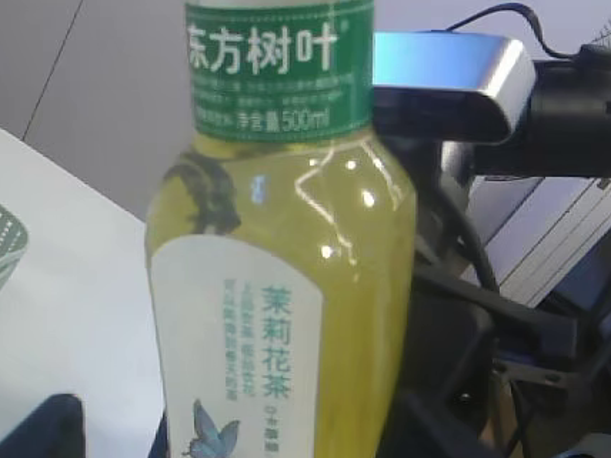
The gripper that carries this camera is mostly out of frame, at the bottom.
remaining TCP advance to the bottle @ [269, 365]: 0.053 m
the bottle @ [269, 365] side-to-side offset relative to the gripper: 0.008 m right
